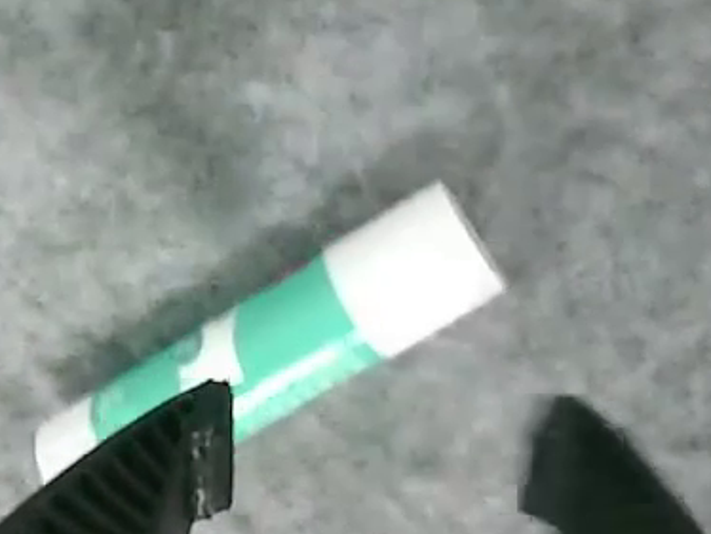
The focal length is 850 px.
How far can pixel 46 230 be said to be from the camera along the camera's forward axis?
13.3 centimetres

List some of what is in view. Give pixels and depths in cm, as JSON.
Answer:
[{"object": "glue stick", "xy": [272, 331], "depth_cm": 13.1}]

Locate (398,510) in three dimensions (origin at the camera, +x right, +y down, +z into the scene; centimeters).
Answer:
(0.9, 5.0, 17.5)

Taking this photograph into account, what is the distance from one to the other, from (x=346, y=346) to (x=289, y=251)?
0.067ft

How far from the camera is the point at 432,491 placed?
0.17m

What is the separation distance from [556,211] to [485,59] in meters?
0.03

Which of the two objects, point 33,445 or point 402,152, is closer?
point 402,152

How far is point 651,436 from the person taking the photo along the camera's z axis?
0.17 metres

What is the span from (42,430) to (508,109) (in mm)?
95

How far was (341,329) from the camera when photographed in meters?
0.13

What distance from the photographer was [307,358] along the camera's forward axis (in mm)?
131

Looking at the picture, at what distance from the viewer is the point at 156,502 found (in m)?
0.10

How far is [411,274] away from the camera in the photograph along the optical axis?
12.5 cm

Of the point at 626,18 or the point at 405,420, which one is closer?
the point at 626,18

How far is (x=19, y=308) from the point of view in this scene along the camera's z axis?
0.14 m

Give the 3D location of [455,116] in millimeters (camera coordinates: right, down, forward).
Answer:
(15, -23, 132)

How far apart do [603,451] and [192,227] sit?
0.228 ft
